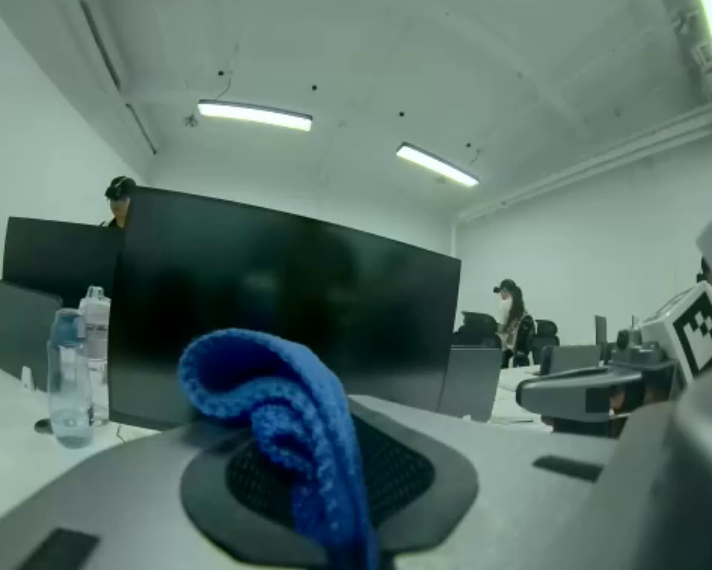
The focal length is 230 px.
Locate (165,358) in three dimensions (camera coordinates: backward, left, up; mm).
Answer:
(-249, 270, -107)

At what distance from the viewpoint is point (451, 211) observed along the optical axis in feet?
13.74

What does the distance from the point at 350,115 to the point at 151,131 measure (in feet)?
9.55

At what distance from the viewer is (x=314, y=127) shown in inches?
103.00

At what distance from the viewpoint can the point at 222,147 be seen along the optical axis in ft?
9.01

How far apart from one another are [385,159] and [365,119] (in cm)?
74.2

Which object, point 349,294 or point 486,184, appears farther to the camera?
point 486,184

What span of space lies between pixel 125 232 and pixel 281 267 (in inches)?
9.51

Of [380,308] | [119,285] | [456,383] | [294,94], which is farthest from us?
[294,94]

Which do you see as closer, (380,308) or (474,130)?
(380,308)

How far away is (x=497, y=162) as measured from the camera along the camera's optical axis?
2925 mm

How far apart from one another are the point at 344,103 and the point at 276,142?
3.756 ft

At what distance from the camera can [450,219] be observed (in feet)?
13.96

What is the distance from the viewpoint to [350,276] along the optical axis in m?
0.37

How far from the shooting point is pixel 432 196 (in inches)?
156.23

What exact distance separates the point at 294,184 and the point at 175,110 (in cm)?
201.7

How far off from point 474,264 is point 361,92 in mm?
3082

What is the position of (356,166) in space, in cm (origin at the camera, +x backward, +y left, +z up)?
(-333.7, -4.6, 184.4)

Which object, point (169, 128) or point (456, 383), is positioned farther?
point (169, 128)

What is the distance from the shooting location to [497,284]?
3.33 metres

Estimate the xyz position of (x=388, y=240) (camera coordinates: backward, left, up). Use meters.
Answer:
(-0.405, -0.058, 0.079)

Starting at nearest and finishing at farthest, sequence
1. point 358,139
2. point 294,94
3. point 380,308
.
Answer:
point 380,308 → point 294,94 → point 358,139

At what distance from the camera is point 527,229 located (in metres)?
2.91
